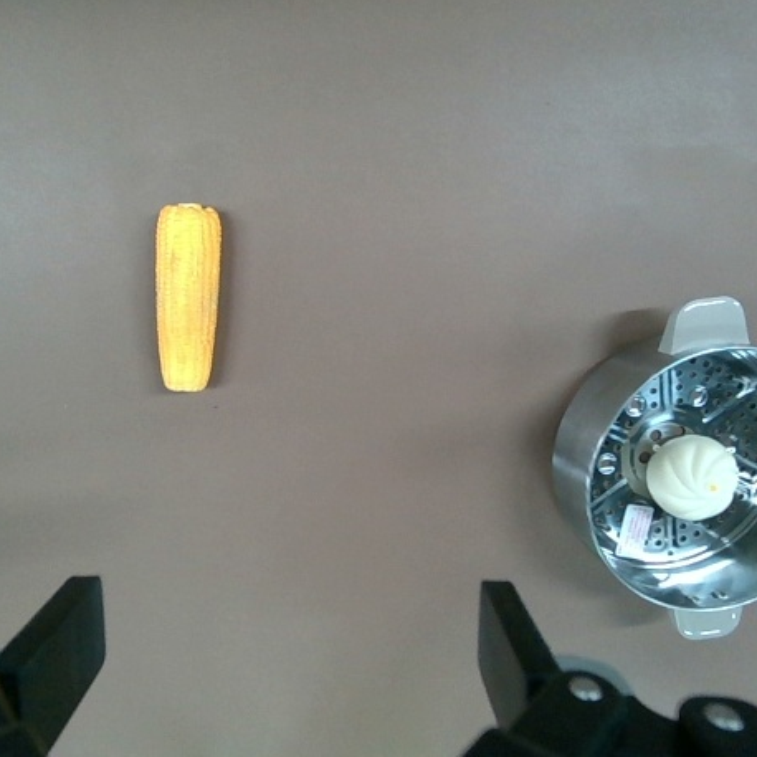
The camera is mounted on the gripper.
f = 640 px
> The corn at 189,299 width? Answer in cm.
4.9 cm
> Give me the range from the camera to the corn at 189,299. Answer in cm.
50.2 cm
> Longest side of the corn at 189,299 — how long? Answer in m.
0.152 m
